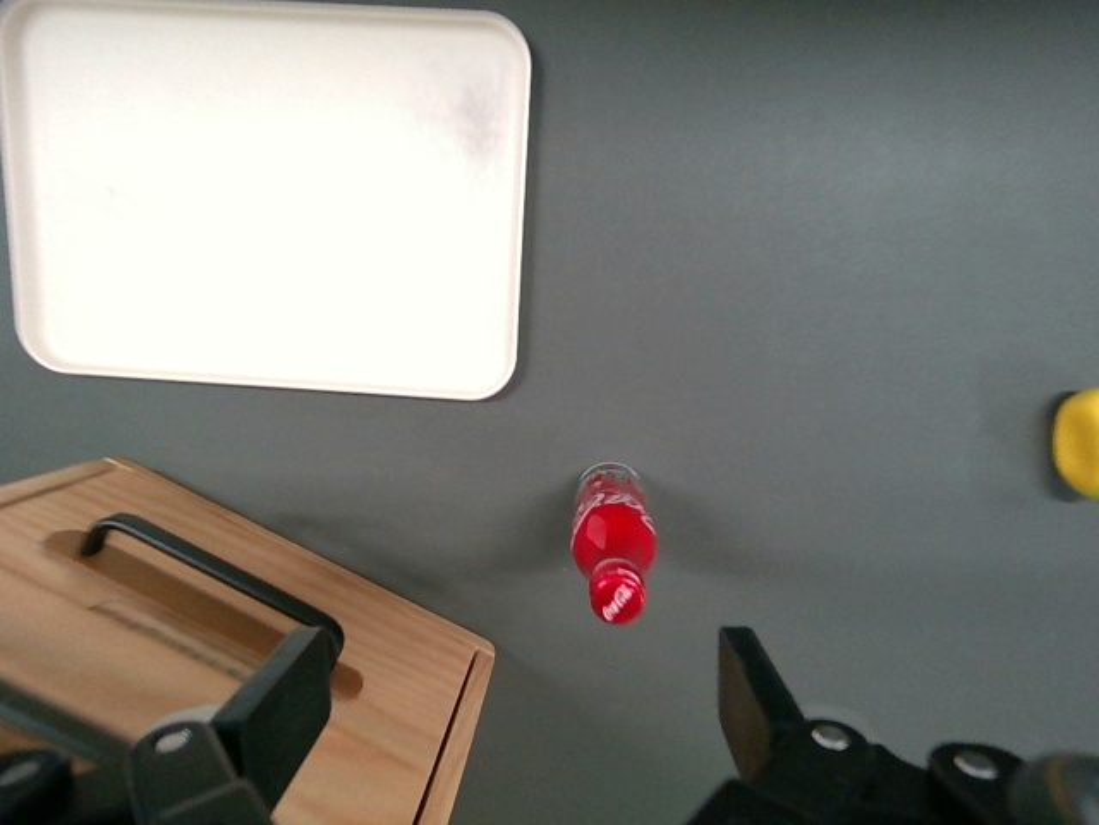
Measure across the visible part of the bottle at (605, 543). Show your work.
Actual size ≈ 4.7 cm
Edges: (572, 543), (655, 543)
Apparent size = 655 − 572 = 83 px
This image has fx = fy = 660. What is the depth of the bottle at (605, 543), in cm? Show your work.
Distance = focal length × actual size ÷ apparent size = 660 × 4.7 ÷ 83 = 37.4 cm
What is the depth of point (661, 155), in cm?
46.9
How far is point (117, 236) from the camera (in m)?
0.485
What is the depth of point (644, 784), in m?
0.537
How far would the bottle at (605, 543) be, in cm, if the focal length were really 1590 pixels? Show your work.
Distance = focal length × actual size ÷ apparent size = 1590 × 4.7 ÷ 83 = 90.0 cm
